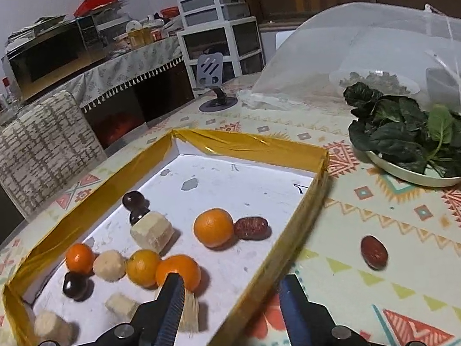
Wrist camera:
### What's the orange citrus fruit @ [213, 227]'s width?
1. 0.164 metres
2. 0.034 metres
3. 0.016 metres
4. 0.075 metres
2

### Let me know the depth of the orange citrus fruit @ [213, 227].
1. 0.223 metres
2. 0.136 metres
3. 0.600 metres
4. 0.366 metres
1

### depth from camera for the reddish-brown oval date @ [247, 227]
1. 0.032 metres
2. 0.120 metres
3. 0.062 metres
4. 0.231 metres
4

### The reddish-brown oval date @ [247, 227] and the orange citrus fruit @ [213, 227]: distance?
1. 0.015 metres
2. 0.030 metres
3. 0.058 metres
2

